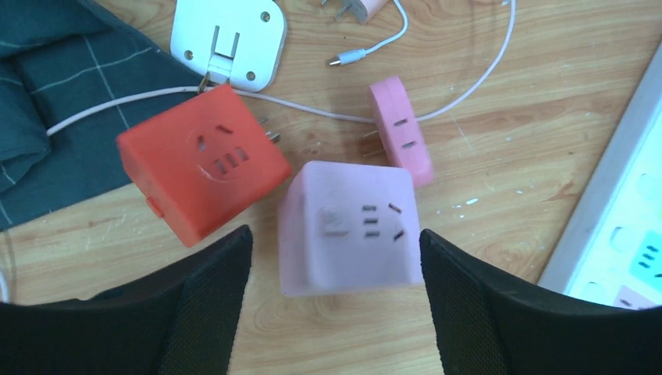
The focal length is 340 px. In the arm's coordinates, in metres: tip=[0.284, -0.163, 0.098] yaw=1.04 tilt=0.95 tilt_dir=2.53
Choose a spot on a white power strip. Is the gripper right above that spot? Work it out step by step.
White power strip: at (603, 269)
Going straight down, the gripper lands at: (334, 232)
Error right in the image ≈ 0.186 m
Error up in the image ≈ -0.026 m
Image right, in the arm's axes = (cos(yaw), sin(yaw)) = (cos(1.04), sin(1.04)) = (0.506, 0.862)
Image up, in the arm's axes = (-sin(yaw), cos(yaw)) = (-0.862, 0.506)
Move = error right × image right + error up × image up = 0.186 × (0.506, 0.862) + (-0.026) × (-0.862, 0.506) = (0.117, 0.147) m
New position = tip + move = (0.284, -0.163) + (0.117, 0.147) = (0.401, -0.016) m
Distance to move = √(0.117² + 0.147²) = 0.188 m
Lined up (within 0.02 m)? 0.188 ≥ 0.02, so no
